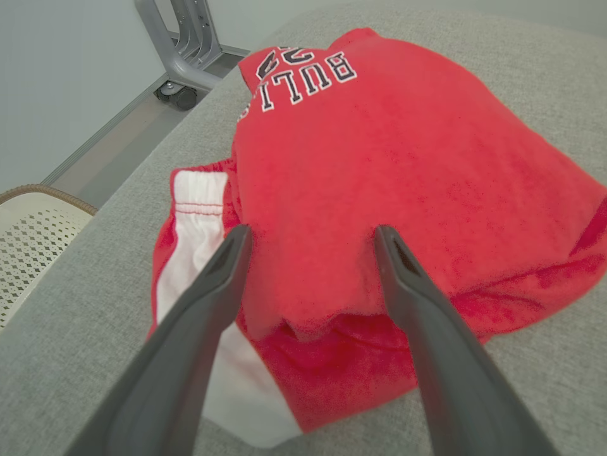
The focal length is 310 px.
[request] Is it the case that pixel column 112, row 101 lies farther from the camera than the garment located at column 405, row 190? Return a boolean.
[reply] True
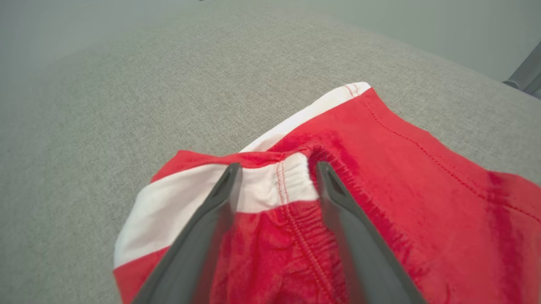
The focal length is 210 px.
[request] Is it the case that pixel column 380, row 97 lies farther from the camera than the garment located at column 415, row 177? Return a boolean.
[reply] True
